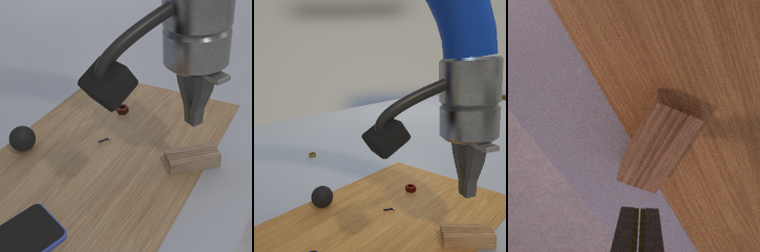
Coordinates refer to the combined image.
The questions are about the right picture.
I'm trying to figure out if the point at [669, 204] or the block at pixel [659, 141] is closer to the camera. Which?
The block at pixel [659, 141]
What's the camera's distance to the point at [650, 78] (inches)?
6.8 in
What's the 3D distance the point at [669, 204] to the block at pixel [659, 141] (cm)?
8.7 cm
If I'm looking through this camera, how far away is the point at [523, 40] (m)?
0.168 m
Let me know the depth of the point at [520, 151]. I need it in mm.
1292 mm
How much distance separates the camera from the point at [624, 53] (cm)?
16.6 cm
